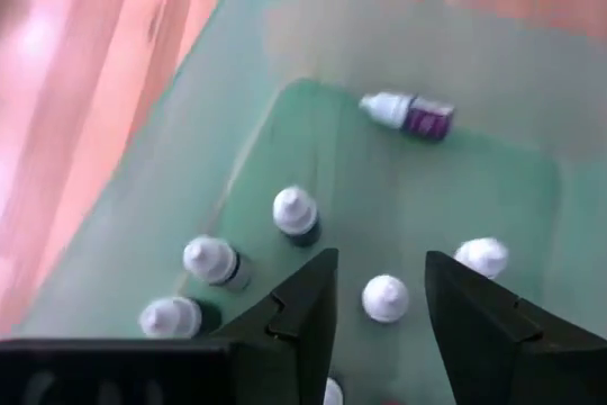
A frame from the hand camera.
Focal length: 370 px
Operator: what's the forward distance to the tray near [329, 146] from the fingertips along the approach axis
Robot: Roughly 9.9 centimeters.
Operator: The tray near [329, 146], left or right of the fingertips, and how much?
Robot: Looks like 2.4 centimeters to the left.
